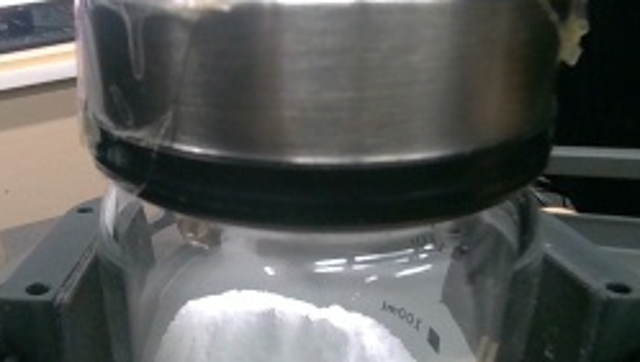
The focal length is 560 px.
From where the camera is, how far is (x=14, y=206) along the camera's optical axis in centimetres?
120.2

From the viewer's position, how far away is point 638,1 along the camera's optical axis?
4.573 feet

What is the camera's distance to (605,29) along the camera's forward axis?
145.5 cm

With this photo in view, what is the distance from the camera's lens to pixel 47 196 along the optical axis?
123.5 cm

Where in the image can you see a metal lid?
[325,44]

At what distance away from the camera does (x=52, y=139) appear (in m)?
1.202

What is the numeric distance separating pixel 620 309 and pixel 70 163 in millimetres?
1320

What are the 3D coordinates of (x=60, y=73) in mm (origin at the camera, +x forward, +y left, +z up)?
(1141, 558, 233)

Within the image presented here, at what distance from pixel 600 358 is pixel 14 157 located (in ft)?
4.290

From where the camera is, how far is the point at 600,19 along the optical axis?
1460 mm

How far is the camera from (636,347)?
0.081m

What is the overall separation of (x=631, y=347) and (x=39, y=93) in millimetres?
1277

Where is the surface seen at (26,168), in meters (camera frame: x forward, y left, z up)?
(1.191, 0.666, 0.030)

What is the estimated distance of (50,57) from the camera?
115.2 cm
